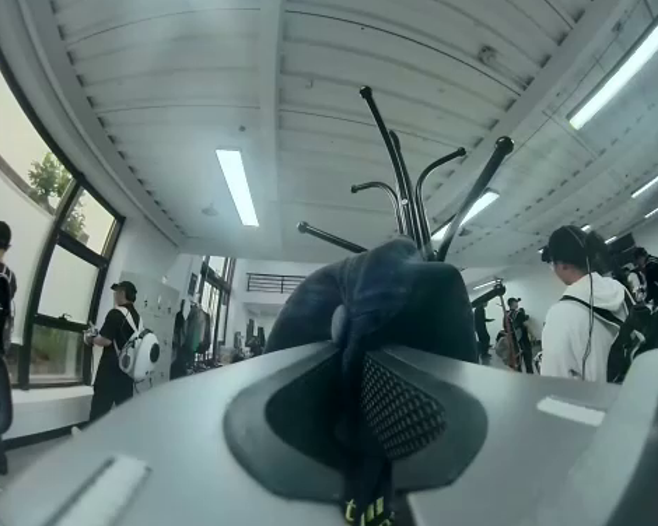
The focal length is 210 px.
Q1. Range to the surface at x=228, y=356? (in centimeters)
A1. 503.9 centimeters

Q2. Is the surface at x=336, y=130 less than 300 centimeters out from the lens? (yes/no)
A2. yes

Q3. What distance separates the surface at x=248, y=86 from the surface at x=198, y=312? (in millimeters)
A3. 3896 millimeters

